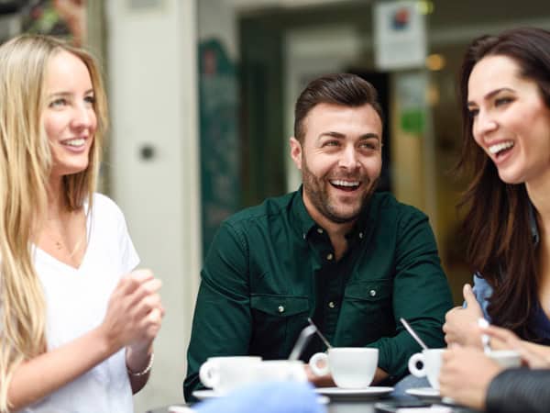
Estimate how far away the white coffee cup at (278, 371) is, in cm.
224.9
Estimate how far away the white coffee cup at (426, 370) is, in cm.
244.1
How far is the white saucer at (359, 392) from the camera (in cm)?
247.2
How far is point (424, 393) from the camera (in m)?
2.457
